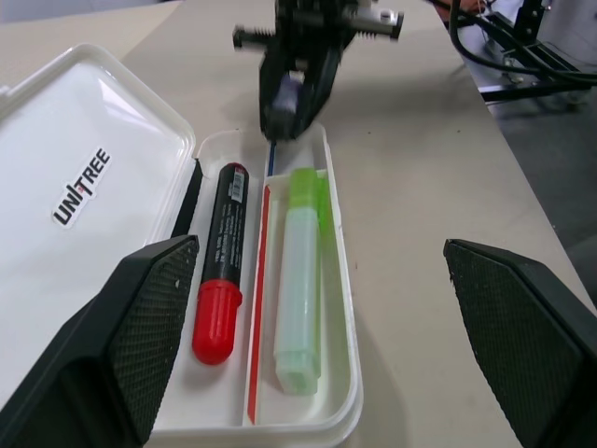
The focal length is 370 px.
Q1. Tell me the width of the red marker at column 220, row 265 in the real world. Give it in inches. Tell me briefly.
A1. Just about 0.7 inches.

